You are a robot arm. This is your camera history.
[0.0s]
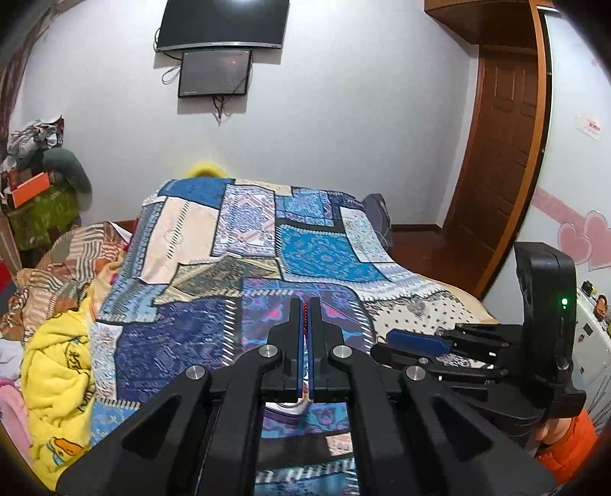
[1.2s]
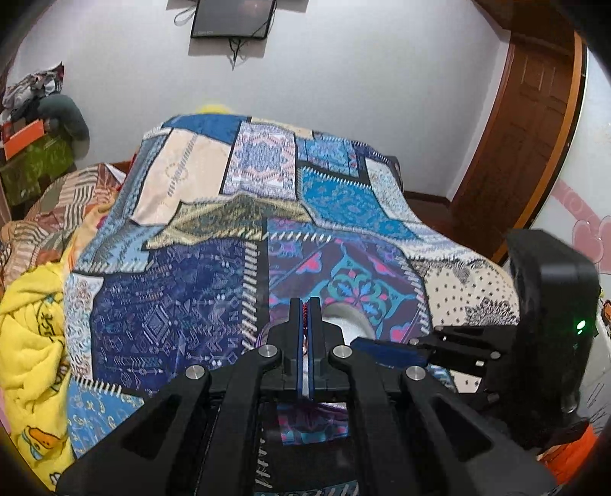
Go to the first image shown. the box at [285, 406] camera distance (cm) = 20.3
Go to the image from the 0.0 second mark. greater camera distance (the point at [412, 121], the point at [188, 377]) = point at [412, 121]
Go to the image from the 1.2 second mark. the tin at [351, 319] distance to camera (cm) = 20.2
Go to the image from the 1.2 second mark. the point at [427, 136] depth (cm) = 151.8
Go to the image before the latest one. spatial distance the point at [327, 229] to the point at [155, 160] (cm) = 117.6
